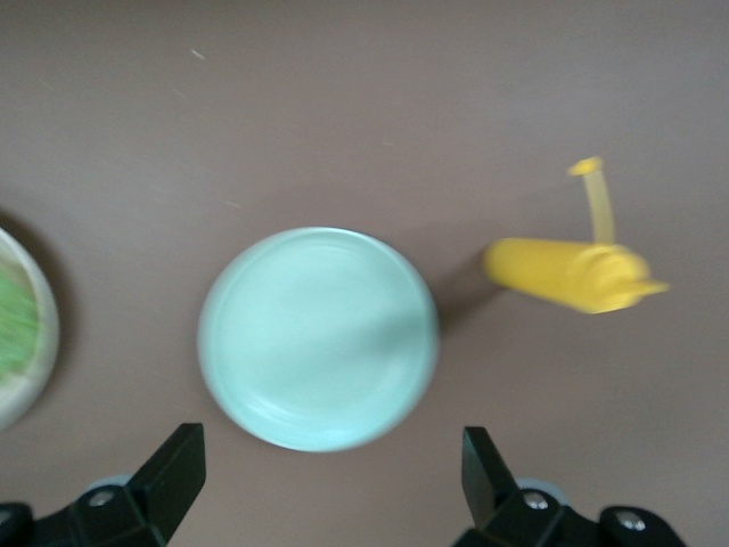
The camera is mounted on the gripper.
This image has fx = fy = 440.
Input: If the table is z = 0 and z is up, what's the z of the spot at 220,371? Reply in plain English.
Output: Relative to the table, the height of the spot at 220,371 is 2 cm.
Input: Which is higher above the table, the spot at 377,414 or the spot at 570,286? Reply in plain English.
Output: The one that's higher is the spot at 570,286.
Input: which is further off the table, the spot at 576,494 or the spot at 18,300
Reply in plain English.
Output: The one that's higher is the spot at 18,300.
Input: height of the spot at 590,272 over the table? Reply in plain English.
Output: The spot at 590,272 is 15 cm above the table.
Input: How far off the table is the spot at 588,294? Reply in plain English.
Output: Relative to the table, the height of the spot at 588,294 is 15 cm.
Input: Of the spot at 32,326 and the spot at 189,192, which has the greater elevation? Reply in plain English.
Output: The one that's higher is the spot at 32,326.
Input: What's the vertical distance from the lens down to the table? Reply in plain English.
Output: The lens's height over the table is 40 cm.
